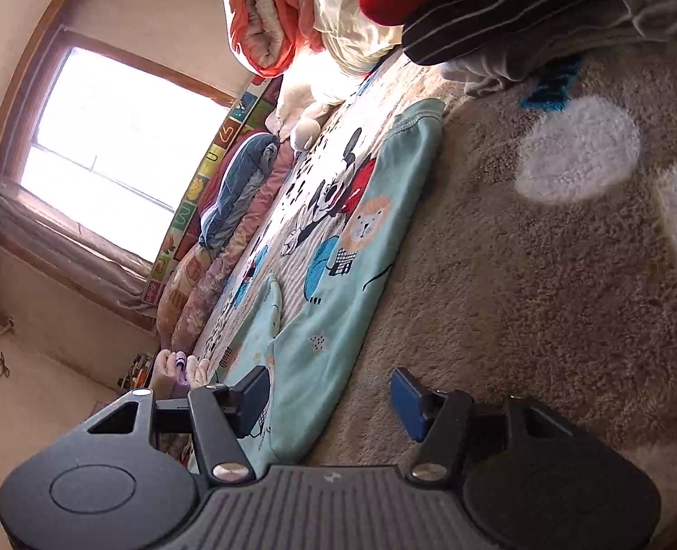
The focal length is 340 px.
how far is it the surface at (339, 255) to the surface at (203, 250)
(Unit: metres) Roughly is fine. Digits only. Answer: 1.4
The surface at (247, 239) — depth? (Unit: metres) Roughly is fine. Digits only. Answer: 1.4
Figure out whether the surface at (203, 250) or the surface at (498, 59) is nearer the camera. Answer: surface at (498, 59)
